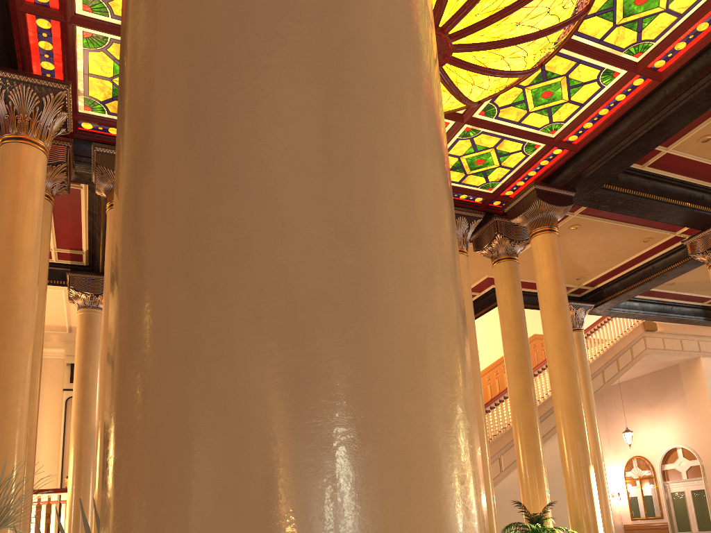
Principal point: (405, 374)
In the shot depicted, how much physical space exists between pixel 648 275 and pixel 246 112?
1163 centimetres

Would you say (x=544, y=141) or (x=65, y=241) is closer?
(x=544, y=141)

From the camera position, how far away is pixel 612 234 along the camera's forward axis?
9.71m

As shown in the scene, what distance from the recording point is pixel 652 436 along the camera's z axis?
18003 mm

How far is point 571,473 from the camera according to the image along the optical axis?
6.82 meters

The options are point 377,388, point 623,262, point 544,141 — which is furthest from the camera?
point 623,262

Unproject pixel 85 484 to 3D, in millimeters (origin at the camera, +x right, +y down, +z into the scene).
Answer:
(-4243, 1476, 8095)

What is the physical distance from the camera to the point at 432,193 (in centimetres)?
56

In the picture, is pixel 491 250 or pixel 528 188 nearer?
pixel 528 188

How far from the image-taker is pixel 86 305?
28.4 ft

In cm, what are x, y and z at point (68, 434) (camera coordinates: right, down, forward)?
(-687, 124, 1242)

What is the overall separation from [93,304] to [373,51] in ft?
30.5

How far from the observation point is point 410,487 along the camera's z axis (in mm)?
454

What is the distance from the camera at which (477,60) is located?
499 centimetres

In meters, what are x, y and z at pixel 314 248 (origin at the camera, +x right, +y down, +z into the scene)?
(-0.07, -0.10, 0.47)

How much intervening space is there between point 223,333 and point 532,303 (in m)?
11.9

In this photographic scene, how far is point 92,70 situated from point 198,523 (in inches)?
249

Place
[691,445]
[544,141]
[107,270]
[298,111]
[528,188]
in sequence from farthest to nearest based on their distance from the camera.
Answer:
[691,445]
[528,188]
[544,141]
[107,270]
[298,111]

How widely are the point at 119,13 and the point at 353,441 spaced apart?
578 centimetres

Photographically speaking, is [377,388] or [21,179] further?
[21,179]

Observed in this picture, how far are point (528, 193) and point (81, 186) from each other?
17.6 feet

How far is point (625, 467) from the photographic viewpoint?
741 inches

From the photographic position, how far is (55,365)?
12941 millimetres
